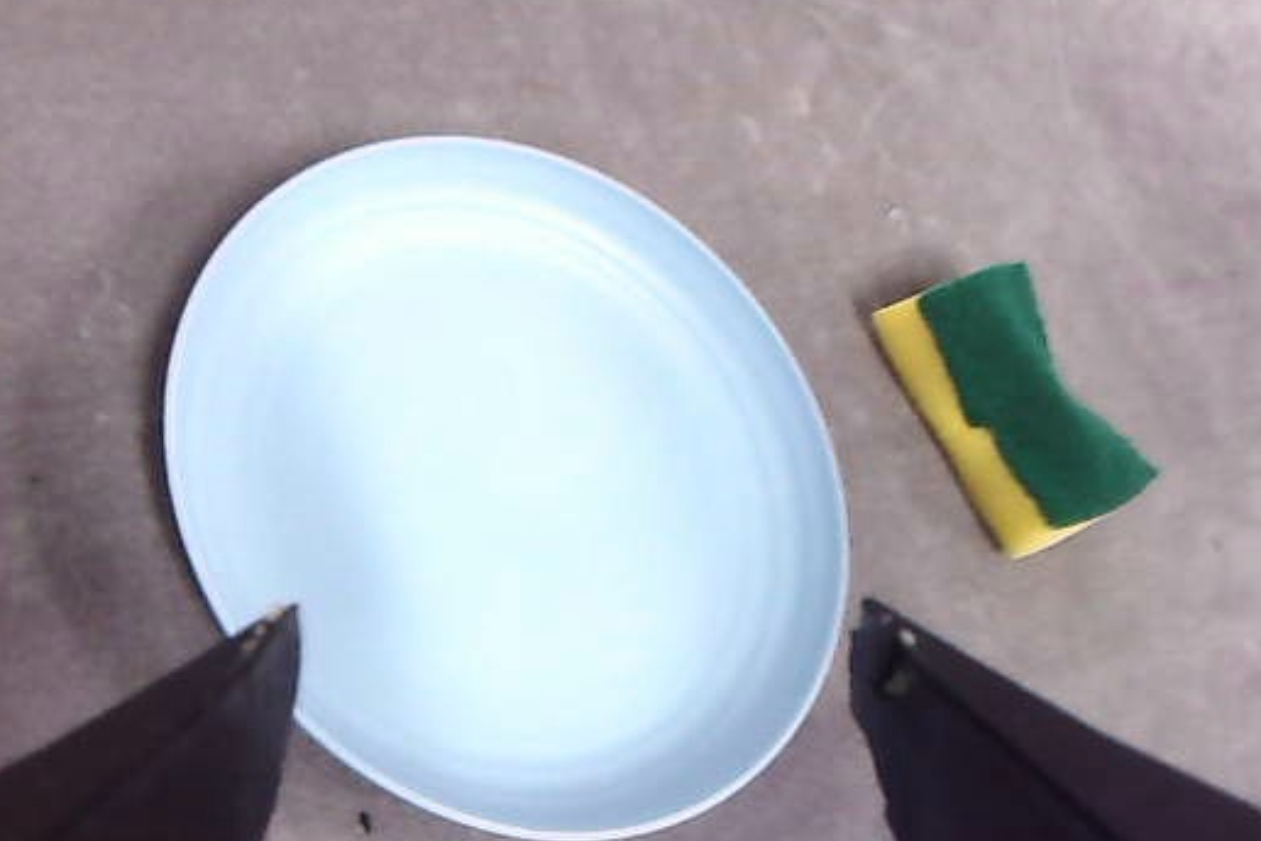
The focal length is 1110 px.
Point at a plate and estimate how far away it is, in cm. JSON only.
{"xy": [504, 487], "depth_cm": 32.0}
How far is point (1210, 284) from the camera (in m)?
0.59
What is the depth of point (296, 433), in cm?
29.5
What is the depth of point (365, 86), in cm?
36.4
